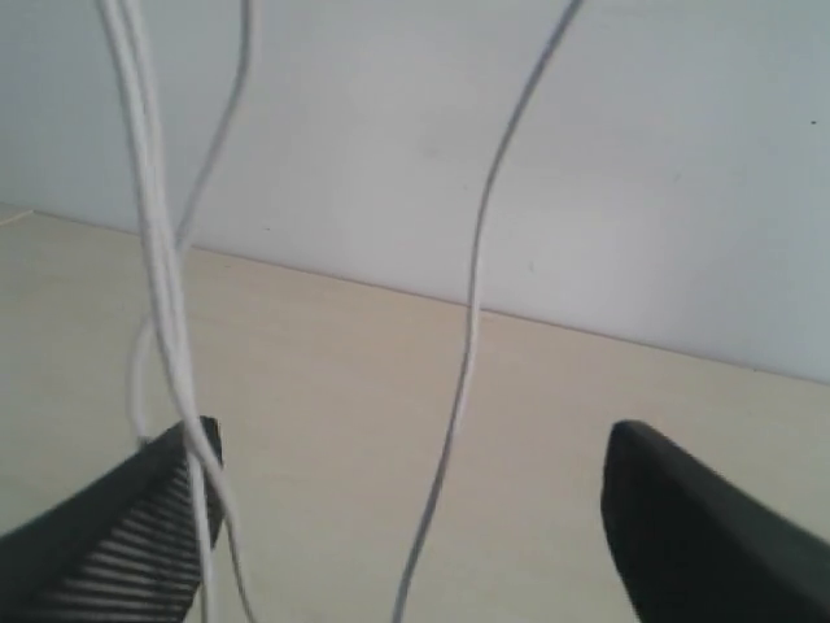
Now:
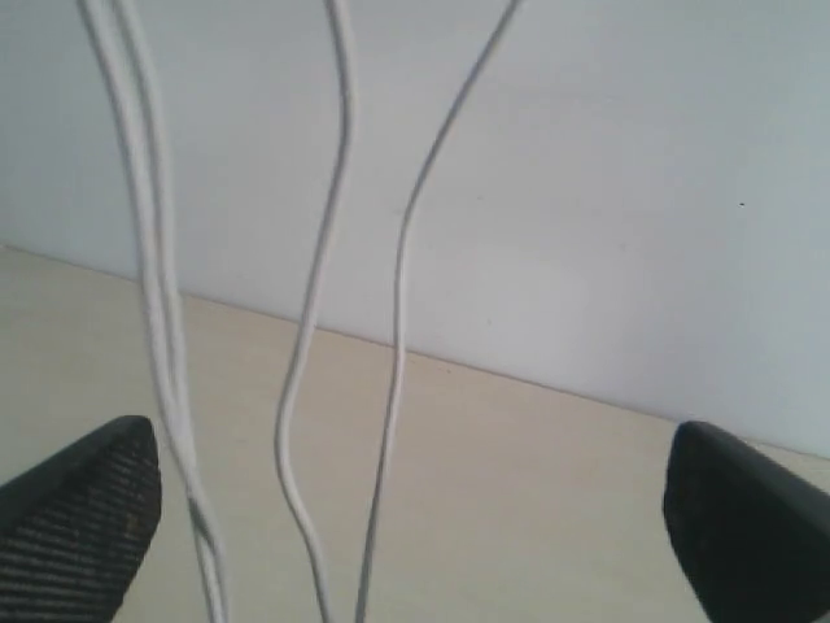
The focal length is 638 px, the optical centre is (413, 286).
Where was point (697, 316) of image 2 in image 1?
[764, 251]
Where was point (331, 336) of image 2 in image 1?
[367, 290]
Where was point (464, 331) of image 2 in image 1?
[507, 279]
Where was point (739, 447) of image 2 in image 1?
on the gripper
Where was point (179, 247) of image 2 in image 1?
[207, 204]
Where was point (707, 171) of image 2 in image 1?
[778, 88]
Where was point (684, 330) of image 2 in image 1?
[749, 267]
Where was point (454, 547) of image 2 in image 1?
[507, 504]
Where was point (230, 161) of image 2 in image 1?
[252, 110]
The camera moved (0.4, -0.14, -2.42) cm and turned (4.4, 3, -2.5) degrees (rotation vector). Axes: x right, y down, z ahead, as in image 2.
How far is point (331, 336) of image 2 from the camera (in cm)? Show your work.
In image 1: (367, 290)
Lens distortion: small
With the camera's turn undone = (367, 290) rotated by (-4.4, -3, 2.5) degrees = (332, 336)
Shift in x = 332 - 331 = 1 px, too small to triangulate
Estimated depth ≈ 55.5 cm
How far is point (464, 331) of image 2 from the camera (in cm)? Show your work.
In image 1: (507, 279)
Lens distortion: small
With the camera's turn undone = (507, 279) rotated by (-4.4, -3, 2.5) degrees = (472, 331)
Shift in x = 472 - 464 = 8 px, too small to triangulate
Estimated depth ≈ 50.2 cm
